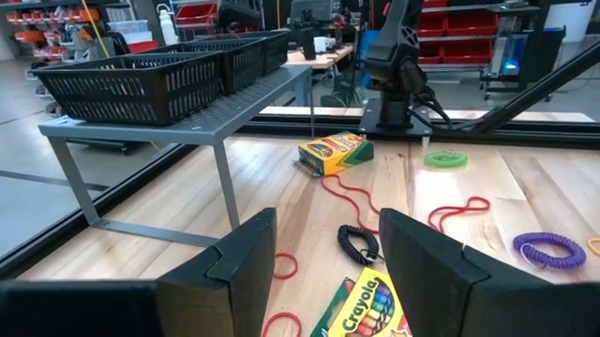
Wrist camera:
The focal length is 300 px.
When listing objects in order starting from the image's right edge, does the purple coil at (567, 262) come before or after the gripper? Before
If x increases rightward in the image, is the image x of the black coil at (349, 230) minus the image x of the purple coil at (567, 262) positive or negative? Negative
